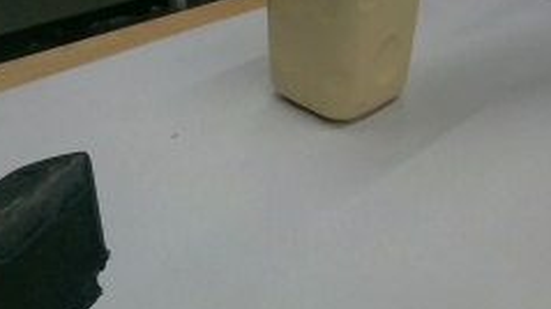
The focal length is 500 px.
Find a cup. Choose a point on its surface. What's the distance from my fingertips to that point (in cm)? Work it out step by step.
Where the fingertips would meet: pixel (353, 200), depth ≈ 11.2 cm
Cup: pixel (344, 19), depth ≈ 29.7 cm
Ahead = object depth - fingertip depth = 29.7 - 11.2 = 18.5 cm
Right of the fingertips ≈ 1.1 cm
Down from the fingertips ≈ -10.4 cm
Straight-line distance = √(ahead² + right² + down²) = √(18.5² + 1.1² + (-10.4)²) = 21.3 cm
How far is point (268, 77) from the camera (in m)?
0.407
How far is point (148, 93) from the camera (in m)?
0.384
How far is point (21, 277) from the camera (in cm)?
6.4
